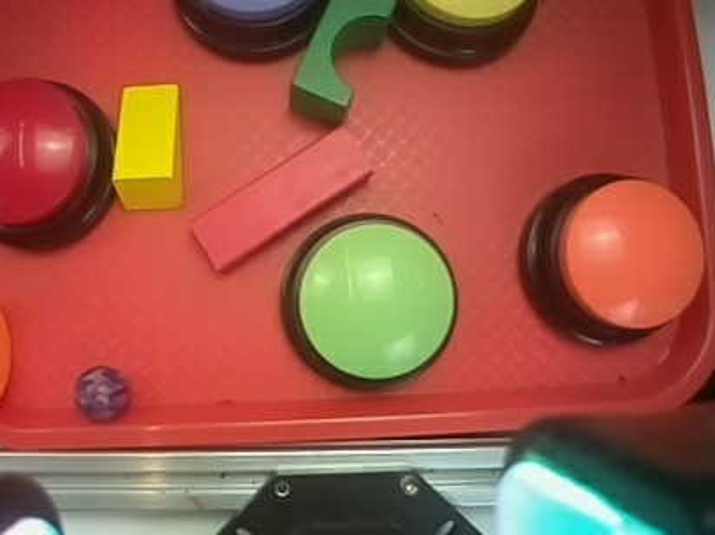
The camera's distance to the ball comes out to 27.6cm.
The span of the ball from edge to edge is 2.6cm.
